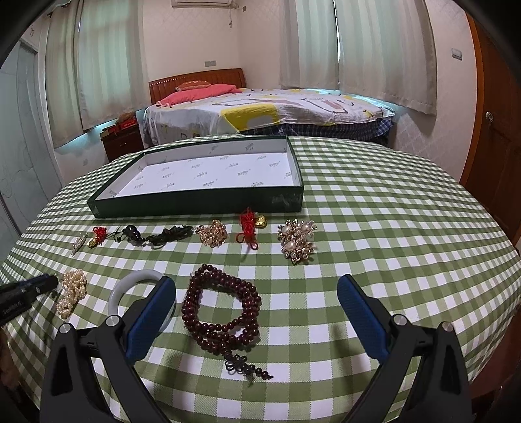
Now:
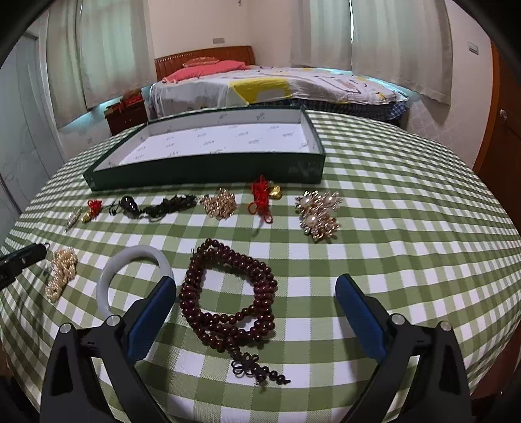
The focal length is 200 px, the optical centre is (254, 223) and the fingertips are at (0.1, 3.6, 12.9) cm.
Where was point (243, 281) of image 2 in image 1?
[233, 298]
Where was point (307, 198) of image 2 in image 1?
[287, 226]
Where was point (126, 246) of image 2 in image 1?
[132, 270]
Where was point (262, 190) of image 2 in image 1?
[249, 220]
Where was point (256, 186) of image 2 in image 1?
[243, 217]
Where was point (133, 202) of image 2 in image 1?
[136, 231]
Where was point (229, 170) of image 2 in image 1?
[220, 202]
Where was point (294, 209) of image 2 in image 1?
[277, 236]
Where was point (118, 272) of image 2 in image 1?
[127, 292]
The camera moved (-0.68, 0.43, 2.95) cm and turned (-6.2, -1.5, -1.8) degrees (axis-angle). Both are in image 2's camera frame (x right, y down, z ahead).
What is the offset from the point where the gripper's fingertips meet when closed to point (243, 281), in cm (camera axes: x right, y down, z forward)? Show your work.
Same point in image 1: (233, 298)
Lens distortion: small
Corrected for the turn = (233, 298) rotated by (6.2, 1.5, 1.8) degrees = (237, 273)
Disparity in y = 273 - 281 = -8 px, too small to triangulate
Depth by eye ~ 12.7 cm
Right of the camera = (x - centre x) * depth / focal length = (243 - 254) * 12.7 / 200 = -0.7 cm
Down from the camera = (y - centre y) * depth / focal length = (281 - 223) * 12.7 / 200 = 3.7 cm
Offset = (right, down, depth) - fingertips = (-0.7, 3.7, 12.7) - (0.1, 3.6, 12.9) = (-0.8, 0.1, -0.2) cm
Would the fingertips close on that exact spot? yes
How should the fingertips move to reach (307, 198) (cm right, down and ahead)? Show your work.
Same point in image 1: (287, 226)
Lens distortion: too large to triangulate
Depth by eye ~ 16.4 cm
Right of the camera ~ 4.5 cm
Down from the camera ~ -2.1 cm
Offset = (right, down, depth) - fingertips = (4.5, -2.1, 16.4) - (0.1, 3.6, 12.9) = (4.4, -5.7, 3.5) cm
Would the fingertips close on that exact spot? no
